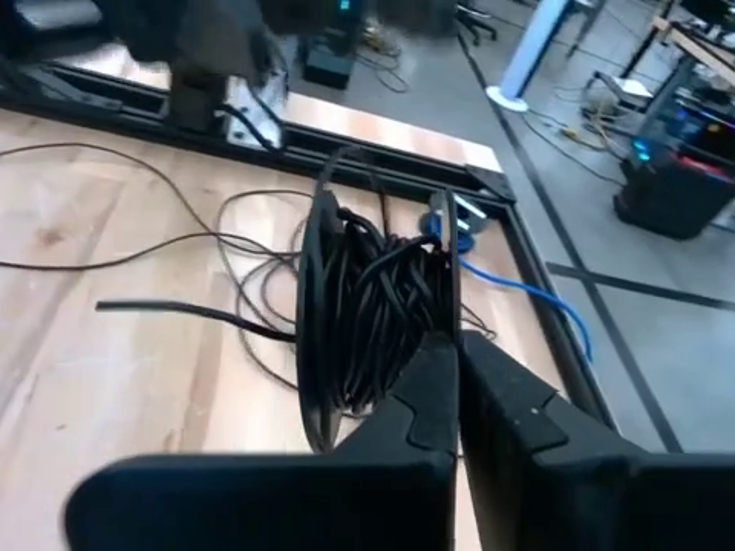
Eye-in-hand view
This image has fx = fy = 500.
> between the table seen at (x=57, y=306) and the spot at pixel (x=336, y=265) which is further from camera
The more distant is the table seen at (x=57, y=306).
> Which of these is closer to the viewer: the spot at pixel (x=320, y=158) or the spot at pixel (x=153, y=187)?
It looks like the spot at pixel (x=153, y=187) is nearer.
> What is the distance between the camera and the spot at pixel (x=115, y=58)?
Approximately 59.2 centimetres.
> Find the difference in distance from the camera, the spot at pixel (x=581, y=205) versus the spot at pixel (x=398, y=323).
Roughly 237.2 centimetres farther from the camera.
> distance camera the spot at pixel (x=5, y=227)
Around 38.7 centimetres.
